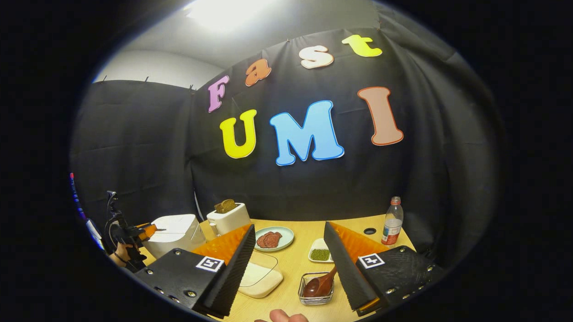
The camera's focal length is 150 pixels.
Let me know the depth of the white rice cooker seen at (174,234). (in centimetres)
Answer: 31.7 cm
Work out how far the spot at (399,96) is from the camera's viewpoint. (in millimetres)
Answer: 449 mm
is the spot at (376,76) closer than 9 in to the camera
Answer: no
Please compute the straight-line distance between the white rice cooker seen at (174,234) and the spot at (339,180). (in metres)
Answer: 0.698 m
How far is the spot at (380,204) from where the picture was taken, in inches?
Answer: 21.2 in
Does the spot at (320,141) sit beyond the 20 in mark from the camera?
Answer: yes
